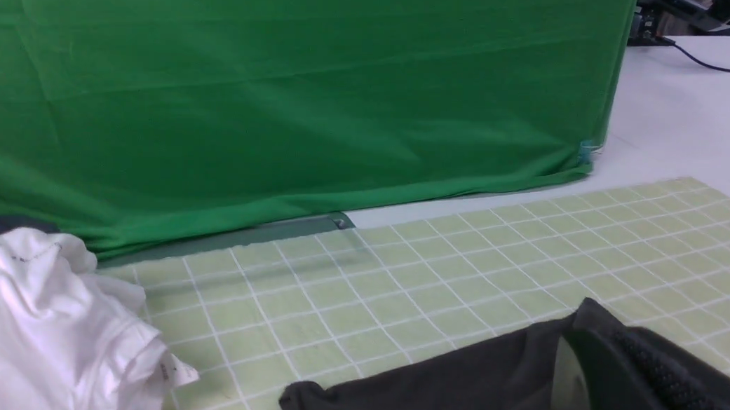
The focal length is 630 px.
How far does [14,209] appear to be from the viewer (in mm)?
592

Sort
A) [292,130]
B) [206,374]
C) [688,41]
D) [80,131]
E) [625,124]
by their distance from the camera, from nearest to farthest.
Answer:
[206,374] < [80,131] < [292,130] < [625,124] < [688,41]

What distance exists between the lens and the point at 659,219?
2.753 ft

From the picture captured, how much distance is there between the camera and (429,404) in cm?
49.6

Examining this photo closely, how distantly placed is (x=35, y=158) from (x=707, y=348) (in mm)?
652

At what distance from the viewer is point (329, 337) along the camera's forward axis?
0.55 metres

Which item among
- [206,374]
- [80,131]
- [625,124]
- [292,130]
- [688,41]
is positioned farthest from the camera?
[688,41]

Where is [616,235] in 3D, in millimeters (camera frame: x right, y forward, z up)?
(311, 786, -38)

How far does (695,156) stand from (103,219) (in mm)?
919

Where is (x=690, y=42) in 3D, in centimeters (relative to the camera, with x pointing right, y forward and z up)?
(92.8, 182.5, 46.4)

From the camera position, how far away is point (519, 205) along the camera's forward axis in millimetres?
827

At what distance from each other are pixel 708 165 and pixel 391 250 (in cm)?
64.0

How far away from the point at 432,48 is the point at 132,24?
1.017 feet

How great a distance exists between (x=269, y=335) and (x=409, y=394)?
132mm

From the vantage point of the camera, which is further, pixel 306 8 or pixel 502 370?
pixel 306 8

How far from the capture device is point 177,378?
458mm

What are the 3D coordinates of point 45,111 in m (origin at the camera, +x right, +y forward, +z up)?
(-0.281, 0.561, 0.082)

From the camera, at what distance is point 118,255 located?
625mm

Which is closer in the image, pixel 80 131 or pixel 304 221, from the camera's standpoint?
pixel 80 131

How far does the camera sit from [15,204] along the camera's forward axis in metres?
0.59

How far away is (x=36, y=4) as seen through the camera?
0.52 metres

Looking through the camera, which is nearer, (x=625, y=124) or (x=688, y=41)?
(x=625, y=124)

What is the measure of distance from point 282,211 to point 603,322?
35.1cm
